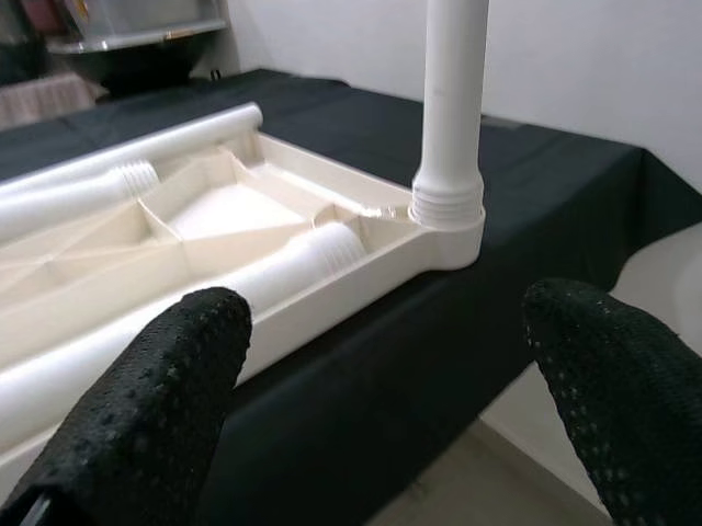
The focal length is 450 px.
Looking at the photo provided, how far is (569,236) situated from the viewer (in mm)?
389

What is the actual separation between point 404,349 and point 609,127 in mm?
389

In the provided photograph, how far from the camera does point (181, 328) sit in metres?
0.076

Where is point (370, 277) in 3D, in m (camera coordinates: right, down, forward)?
(0.008, 0.008, 0.274)

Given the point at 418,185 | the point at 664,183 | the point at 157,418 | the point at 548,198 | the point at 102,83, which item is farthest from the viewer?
the point at 102,83

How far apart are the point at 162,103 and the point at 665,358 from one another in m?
0.885

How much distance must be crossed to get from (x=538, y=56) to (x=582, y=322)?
0.539 m

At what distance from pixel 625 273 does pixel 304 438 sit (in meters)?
0.478

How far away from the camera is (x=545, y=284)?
9.5cm

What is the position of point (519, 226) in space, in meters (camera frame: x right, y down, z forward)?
(0.128, -0.030, 0.357)

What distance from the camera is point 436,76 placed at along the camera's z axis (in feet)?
0.857

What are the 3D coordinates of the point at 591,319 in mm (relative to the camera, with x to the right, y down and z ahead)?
(41, 9, 78)

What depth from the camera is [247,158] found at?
0.494 metres

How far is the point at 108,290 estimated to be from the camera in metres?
0.296

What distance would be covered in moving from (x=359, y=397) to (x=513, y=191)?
0.253 meters

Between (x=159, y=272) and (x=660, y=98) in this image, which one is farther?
(x=660, y=98)

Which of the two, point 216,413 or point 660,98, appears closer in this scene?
point 216,413

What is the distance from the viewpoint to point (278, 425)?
0.229 metres

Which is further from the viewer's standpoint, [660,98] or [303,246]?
[660,98]

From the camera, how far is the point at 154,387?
0.210ft

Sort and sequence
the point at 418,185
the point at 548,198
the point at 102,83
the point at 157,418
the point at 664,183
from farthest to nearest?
the point at 102,83 → the point at 664,183 → the point at 548,198 → the point at 418,185 → the point at 157,418

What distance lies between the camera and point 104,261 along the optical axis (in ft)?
1.040

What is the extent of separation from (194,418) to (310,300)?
7.04 inches
